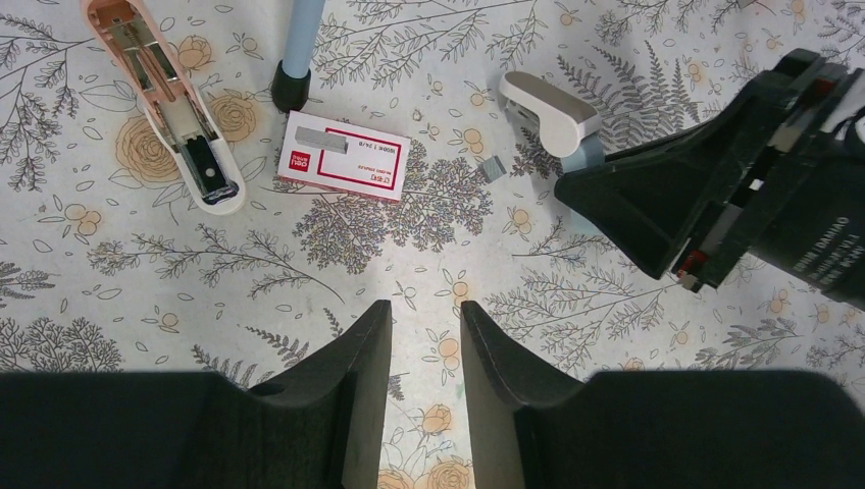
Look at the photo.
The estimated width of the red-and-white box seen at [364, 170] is 3.7 centimeters.
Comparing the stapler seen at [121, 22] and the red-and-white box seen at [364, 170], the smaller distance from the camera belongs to the stapler.
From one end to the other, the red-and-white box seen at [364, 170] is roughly 6.6 centimeters.
